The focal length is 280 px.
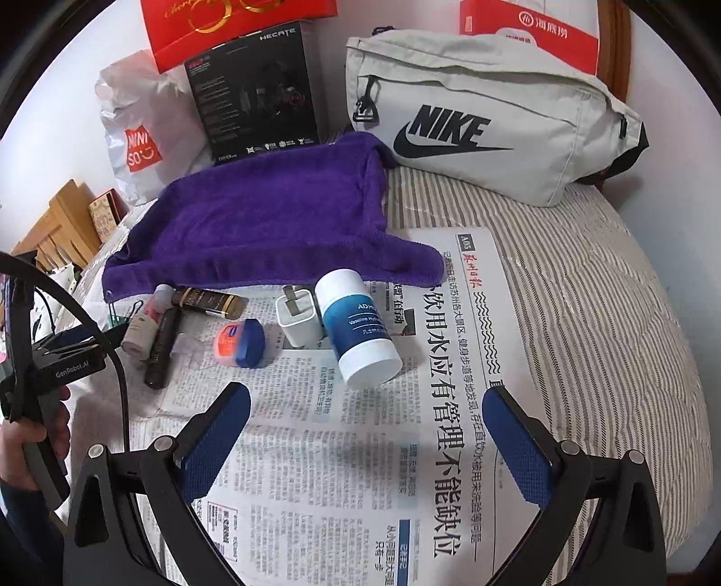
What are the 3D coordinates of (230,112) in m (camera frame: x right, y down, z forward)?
(-0.231, -0.329, 0.342)

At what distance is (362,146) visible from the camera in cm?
30.8

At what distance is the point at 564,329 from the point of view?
18.1 cm

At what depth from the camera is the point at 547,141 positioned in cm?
20.8

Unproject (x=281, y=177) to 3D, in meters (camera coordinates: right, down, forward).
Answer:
(-0.116, -0.177, 0.338)

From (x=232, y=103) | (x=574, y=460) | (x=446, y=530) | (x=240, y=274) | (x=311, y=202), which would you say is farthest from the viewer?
(x=232, y=103)

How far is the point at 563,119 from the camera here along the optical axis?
0.601ft

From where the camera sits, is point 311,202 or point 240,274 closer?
point 240,274

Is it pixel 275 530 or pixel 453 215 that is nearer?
pixel 275 530

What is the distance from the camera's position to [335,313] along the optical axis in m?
0.170

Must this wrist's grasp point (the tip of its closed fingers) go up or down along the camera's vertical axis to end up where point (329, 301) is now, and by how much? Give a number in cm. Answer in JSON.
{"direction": "up", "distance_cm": 4.0}

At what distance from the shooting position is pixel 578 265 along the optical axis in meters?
0.219

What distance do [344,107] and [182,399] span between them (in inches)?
20.35

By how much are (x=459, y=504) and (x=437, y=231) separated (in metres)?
0.221

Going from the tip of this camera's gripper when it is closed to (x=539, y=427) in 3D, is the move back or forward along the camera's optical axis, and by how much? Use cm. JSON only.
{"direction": "back", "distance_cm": 5.6}

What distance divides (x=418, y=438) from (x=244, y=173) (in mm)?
391

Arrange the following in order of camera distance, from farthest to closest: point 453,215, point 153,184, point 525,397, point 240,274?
point 153,184 > point 453,215 > point 240,274 > point 525,397

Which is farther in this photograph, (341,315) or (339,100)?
(339,100)

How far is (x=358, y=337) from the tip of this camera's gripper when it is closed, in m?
0.033

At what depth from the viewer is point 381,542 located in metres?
0.113

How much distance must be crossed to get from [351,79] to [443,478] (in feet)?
1.424

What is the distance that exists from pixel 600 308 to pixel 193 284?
0.386 meters

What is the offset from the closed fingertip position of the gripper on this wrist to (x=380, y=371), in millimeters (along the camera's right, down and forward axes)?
(7, 1, 29)

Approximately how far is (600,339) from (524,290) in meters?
0.083

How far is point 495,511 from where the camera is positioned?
0.115 meters

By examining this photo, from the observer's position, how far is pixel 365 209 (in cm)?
23.4

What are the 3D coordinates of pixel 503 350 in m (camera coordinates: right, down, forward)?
(0.095, 0.030, 0.175)
